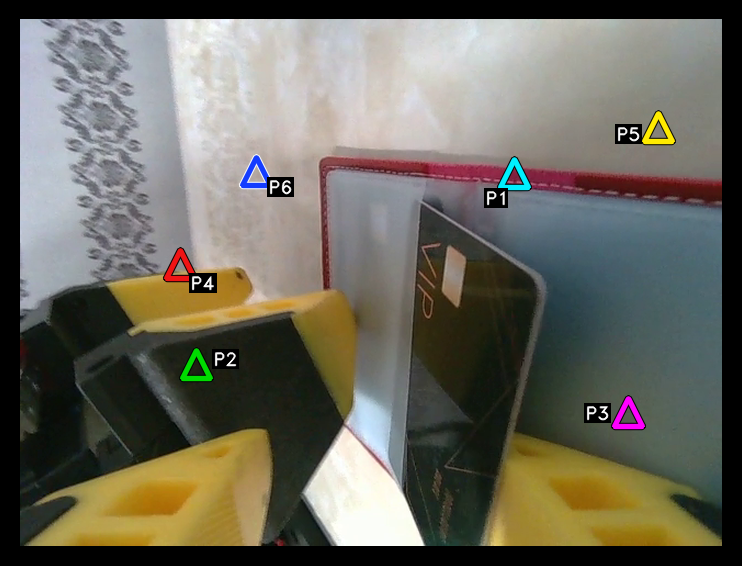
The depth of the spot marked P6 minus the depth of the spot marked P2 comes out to 15 cm.
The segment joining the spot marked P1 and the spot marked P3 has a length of 5 cm.
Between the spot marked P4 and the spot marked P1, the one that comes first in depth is the spot marked P1.
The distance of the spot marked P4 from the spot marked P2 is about 49 cm.
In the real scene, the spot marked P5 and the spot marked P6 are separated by 21 cm, point to point.
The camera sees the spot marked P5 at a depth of 7 cm.
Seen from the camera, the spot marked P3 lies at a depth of 7 cm.
